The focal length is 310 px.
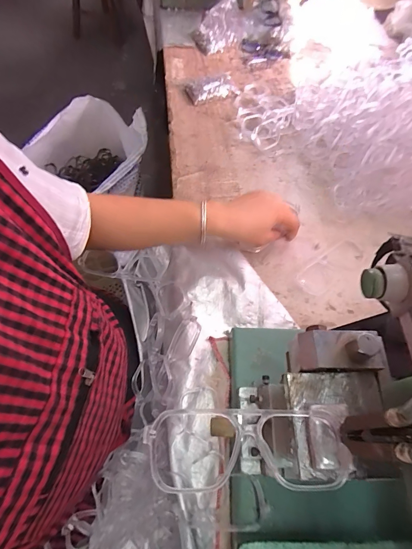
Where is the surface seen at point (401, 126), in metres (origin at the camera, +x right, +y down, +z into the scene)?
(0.355, -0.268, 0.562)

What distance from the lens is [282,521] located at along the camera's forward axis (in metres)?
0.331

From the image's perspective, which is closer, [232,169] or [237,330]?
[237,330]

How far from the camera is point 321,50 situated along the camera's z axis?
0.812 metres

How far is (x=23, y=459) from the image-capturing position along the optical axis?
23.2 cm

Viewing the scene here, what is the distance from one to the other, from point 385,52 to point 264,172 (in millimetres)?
533

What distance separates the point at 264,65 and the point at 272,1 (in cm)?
21.6

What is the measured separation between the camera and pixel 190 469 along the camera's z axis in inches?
14.78

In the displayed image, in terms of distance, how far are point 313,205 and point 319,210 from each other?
18 millimetres

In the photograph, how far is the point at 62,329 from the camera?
0.901ft

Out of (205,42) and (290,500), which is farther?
(205,42)

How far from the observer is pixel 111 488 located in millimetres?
397

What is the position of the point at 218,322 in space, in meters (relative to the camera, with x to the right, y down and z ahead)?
(0.019, 0.072, 0.464)

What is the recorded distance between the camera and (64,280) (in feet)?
0.957

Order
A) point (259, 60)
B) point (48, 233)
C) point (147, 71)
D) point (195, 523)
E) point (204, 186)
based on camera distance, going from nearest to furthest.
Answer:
point (48, 233) → point (195, 523) → point (204, 186) → point (259, 60) → point (147, 71)

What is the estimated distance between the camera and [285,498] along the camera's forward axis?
0.343 m

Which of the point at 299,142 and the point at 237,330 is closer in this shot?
the point at 237,330

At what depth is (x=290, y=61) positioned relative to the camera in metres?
0.798

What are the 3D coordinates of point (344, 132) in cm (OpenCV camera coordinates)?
(27.6, -28.4, 61.7)

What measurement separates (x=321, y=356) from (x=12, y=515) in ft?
0.852

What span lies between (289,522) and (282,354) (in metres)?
0.177

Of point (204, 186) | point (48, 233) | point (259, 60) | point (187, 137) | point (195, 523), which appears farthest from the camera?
point (259, 60)

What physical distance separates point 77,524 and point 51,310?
0.295 meters
